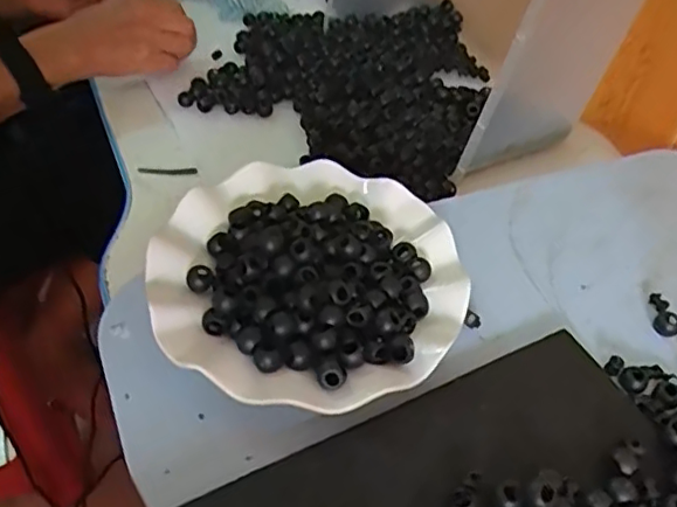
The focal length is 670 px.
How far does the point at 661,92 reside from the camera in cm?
62.2

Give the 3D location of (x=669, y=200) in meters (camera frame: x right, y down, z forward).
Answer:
(0.252, -0.041, 0.513)

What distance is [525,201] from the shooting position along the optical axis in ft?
1.608

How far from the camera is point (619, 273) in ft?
1.486

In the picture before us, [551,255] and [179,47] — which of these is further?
[179,47]

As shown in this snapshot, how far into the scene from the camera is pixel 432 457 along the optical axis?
0.337m

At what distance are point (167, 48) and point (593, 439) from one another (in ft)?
1.763

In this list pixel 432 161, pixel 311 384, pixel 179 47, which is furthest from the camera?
pixel 179 47

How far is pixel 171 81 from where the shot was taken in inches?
26.60

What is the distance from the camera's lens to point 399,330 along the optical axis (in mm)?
366

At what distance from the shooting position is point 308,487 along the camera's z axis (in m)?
0.324

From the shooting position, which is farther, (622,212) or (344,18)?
(344,18)

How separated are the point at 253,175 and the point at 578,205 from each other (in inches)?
9.33

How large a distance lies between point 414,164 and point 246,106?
0.585 feet

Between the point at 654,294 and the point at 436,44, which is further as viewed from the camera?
the point at 436,44

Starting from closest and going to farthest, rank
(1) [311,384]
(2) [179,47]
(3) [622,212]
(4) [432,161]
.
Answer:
1. (1) [311,384]
2. (3) [622,212]
3. (4) [432,161]
4. (2) [179,47]

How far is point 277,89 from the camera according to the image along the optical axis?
0.660m

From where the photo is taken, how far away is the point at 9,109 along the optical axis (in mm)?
570

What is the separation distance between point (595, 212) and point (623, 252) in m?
0.040

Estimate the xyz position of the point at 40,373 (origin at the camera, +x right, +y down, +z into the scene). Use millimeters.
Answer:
(-397, 160, 899)

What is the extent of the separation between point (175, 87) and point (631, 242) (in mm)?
454

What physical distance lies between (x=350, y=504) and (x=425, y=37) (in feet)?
1.850

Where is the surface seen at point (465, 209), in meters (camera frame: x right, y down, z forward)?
(0.090, -0.031, 0.477)
